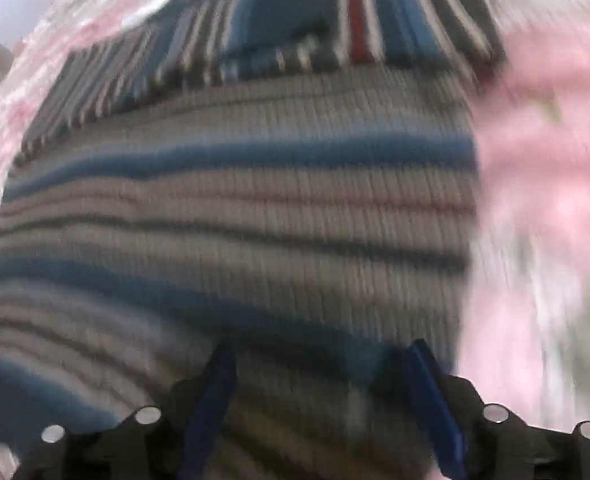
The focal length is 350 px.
Operator: camera to the spot at pixel column 339, row 459 distance pls
Tell me briefly.
Robot: I'd estimate 0.129 m.
Operator: Measure the spot at pixel column 245, row 298 to the spot at pixel column 344, row 342, straight line. Tell me briefly.
Robot: I'd say 0.057 m.
Operator: State how much farther from the camera the spot at pixel column 245, row 298 is than the spot at pixel column 265, row 446. Tell me briefly.
Robot: I'd say 0.033 m.
Operator: Which is closest to the camera between the spot at pixel column 179, row 185 and the spot at pixel column 557, row 275? Tell me briefly.
Robot: Looks like the spot at pixel column 557, row 275.
Operator: For this image, is the spot at pixel column 344, row 342 less than 0.3 m away from the camera?
Robot: Yes.
Operator: Camera-to-spot at pixel column 395, row 66 range? Tell me briefly.
Robot: Its depth is about 0.194 m.
Operator: distance between the spot at pixel column 179, row 185 and the spot at pixel column 557, row 275? Tell me briefly.
Robot: Looks like 0.233 m.
